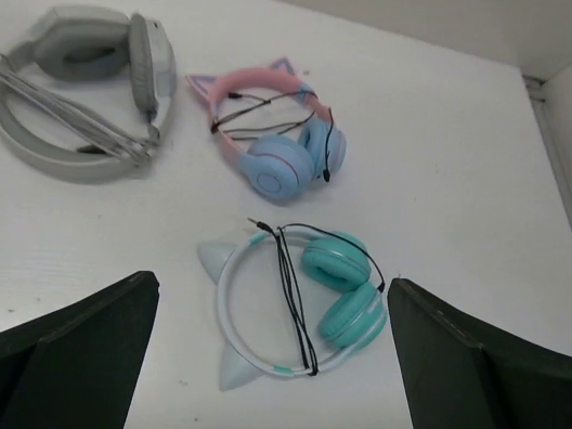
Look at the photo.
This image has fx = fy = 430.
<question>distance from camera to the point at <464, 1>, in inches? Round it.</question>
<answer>30</answer>
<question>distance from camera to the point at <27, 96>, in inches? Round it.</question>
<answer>19</answer>
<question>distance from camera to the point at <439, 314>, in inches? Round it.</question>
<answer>4</answer>
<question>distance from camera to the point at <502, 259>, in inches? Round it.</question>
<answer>27</answer>
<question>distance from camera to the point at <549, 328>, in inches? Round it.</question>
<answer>26</answer>
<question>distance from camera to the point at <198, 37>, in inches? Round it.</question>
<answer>25</answer>
